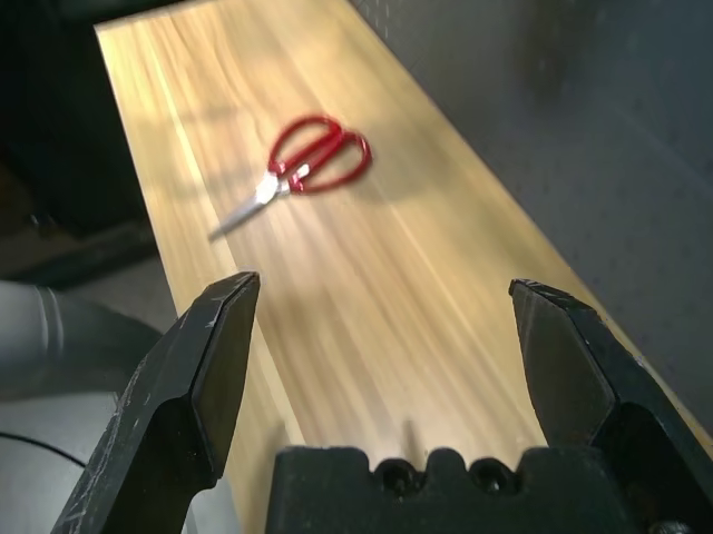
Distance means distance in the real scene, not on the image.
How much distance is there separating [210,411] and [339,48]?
1.619 feet

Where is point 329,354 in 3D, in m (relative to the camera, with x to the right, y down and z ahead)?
(-0.015, 0.063, 0.315)

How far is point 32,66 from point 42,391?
1.982 feet

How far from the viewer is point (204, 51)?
503 millimetres

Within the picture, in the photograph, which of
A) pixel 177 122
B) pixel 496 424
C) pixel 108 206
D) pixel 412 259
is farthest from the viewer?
pixel 108 206

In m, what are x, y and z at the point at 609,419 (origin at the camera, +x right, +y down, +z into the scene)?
(0.047, 0.028, 0.080)

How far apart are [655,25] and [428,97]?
0.811 ft

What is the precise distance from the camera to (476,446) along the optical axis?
0.277 metres

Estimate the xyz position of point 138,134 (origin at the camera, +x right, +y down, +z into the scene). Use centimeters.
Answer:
(-21.1, -13.2, 43.8)

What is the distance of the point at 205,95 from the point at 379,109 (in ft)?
0.606

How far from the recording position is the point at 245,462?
0.280m

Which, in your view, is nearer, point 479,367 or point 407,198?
point 479,367

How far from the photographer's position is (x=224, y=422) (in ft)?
0.311

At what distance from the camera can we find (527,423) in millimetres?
282

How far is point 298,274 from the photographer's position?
1.154ft

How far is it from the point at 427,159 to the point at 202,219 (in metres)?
0.209

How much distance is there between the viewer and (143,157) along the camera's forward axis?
0.422m

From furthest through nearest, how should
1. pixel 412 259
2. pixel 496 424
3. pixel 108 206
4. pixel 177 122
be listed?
pixel 108 206 → pixel 177 122 → pixel 412 259 → pixel 496 424

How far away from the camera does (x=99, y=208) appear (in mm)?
1033

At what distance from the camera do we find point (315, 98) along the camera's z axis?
458 mm

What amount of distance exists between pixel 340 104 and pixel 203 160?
14.9 cm

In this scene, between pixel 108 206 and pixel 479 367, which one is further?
pixel 108 206

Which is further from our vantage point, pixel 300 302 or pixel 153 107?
pixel 153 107
